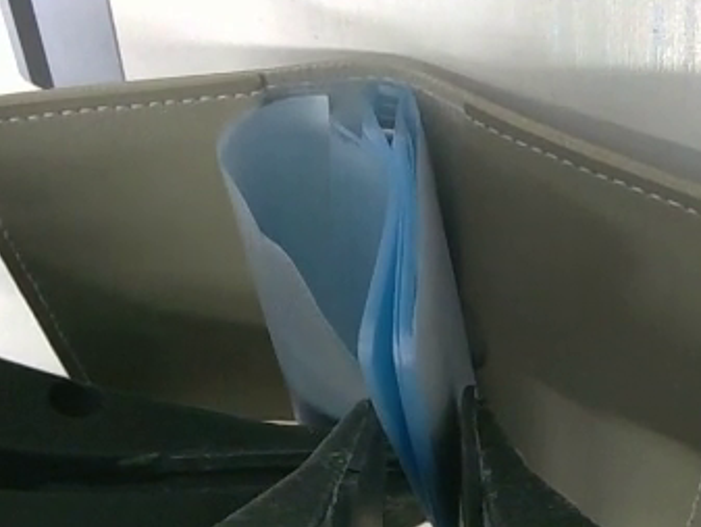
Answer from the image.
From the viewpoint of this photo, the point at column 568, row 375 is 15.0cm away.
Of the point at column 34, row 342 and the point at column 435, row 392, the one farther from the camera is the point at column 34, row 342.
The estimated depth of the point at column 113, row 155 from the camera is 15.7cm.
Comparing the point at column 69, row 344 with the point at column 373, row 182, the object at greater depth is the point at column 69, row 344.
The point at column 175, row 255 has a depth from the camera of 17.2cm.
